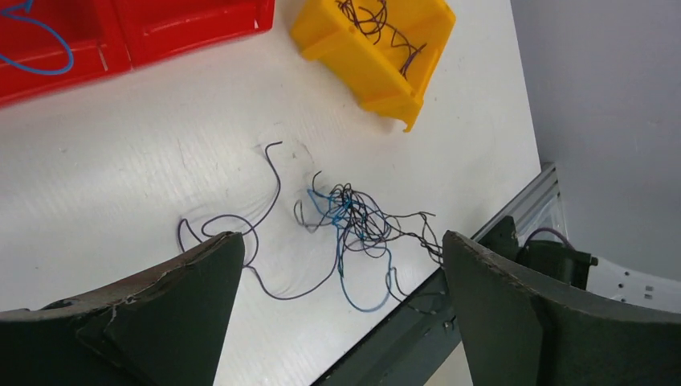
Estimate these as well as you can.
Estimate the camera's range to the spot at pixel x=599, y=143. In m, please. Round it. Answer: It's about 0.64 m away.
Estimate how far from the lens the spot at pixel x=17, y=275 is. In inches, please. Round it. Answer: The depth is 9 in.
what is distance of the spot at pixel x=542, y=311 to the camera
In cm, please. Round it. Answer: Its depth is about 7 cm.
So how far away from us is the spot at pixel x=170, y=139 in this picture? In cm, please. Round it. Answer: That's 28 cm.
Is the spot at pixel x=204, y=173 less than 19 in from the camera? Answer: Yep
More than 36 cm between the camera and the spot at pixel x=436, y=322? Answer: Yep
